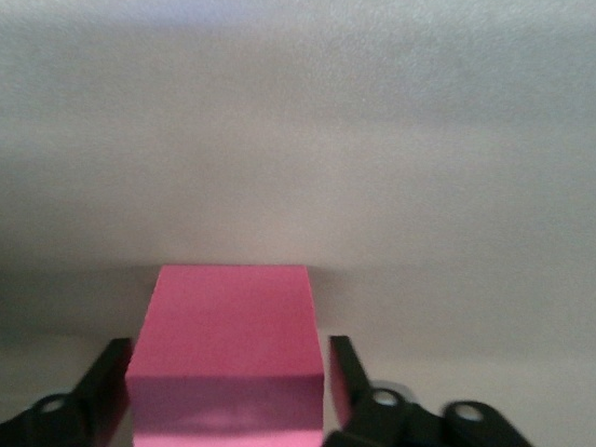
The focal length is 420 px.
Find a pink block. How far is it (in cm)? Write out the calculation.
Position in the image: (225, 378)
Endpoints: (132, 360), (321, 360)
Size in the image = 321 - 132 = 189 px
True size ≈ 5.5 cm
Depth = focal length · true size / size in the image = 420 · 5.5 / 189 = 12.2 cm
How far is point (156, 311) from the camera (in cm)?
14.2
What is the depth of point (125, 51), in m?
0.14
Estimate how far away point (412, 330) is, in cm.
18.6
